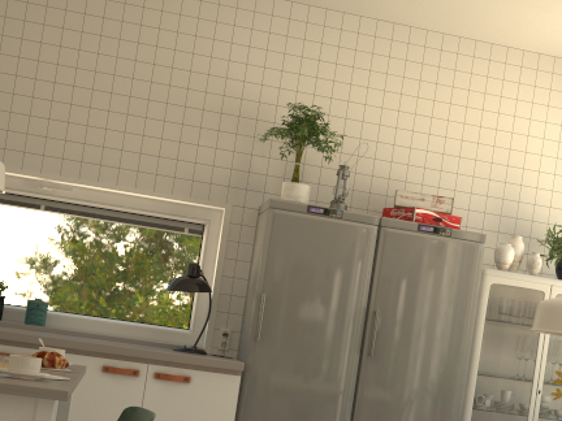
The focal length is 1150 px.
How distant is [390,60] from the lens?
21.3 feet

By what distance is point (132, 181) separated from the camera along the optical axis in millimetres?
6251

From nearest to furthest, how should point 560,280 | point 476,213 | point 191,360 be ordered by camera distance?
1. point 191,360
2. point 560,280
3. point 476,213

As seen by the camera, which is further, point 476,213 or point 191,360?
point 476,213

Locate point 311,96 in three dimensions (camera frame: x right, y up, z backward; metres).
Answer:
(0.17, 0.62, -6.41)

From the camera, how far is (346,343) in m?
5.80

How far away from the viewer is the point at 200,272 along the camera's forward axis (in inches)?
240

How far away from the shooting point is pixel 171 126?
6.30 m

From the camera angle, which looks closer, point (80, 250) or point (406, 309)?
point (406, 309)

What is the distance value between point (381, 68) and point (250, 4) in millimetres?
790

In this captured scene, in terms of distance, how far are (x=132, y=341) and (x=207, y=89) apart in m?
1.41

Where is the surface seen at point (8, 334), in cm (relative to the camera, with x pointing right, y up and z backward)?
(-126, -59, -553)

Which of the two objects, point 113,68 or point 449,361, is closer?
point 449,361

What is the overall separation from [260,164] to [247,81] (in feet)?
1.49

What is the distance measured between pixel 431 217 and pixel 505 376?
926 millimetres

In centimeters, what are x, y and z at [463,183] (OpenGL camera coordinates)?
(103, 15, -648)

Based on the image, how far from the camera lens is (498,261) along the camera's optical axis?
19.8 feet

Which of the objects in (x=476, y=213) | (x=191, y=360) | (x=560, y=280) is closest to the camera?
(x=191, y=360)

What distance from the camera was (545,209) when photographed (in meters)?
6.54

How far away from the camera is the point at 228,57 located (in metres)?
6.37

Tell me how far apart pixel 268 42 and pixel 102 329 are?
1794 millimetres

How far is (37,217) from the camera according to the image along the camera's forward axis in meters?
6.35

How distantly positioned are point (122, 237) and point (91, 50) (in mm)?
997
